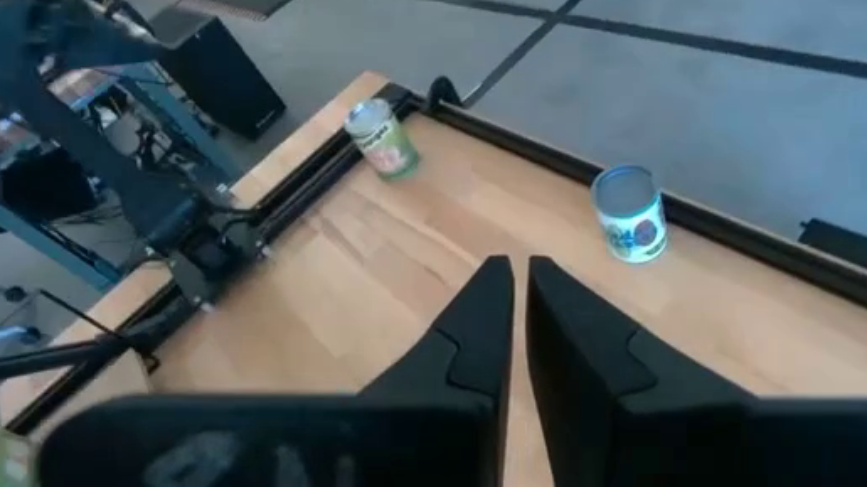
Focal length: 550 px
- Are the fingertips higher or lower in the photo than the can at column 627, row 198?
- lower
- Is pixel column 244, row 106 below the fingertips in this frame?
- no
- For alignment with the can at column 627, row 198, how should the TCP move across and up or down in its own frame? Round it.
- 14 cm to the right, 14 cm down
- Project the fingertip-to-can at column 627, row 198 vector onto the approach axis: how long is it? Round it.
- around 39 cm
